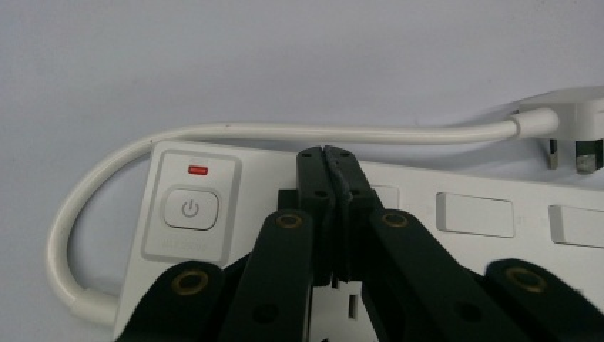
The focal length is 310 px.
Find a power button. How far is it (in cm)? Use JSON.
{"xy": [191, 204], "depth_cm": 10.6}
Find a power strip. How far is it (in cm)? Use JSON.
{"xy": [496, 218], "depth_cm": 11.3}
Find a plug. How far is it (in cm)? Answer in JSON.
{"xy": [576, 103], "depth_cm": 11.9}
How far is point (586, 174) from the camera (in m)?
0.147
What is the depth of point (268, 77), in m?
0.148
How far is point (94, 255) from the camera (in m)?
0.125
